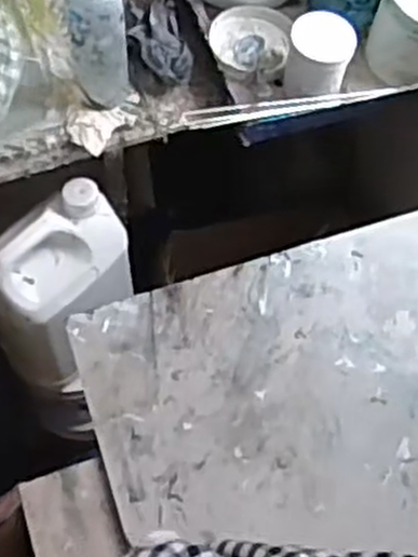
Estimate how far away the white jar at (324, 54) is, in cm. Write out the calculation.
Edge pixels: (318, 11), (318, 96)
Real size ≈ 10.5 cm
Apparent size = 96 - 11 = 85 px
Focal length ≈ 840 px
Distance = focal length * real size / apparent size = 840 * 10.5 / 85 = 103.8 cm
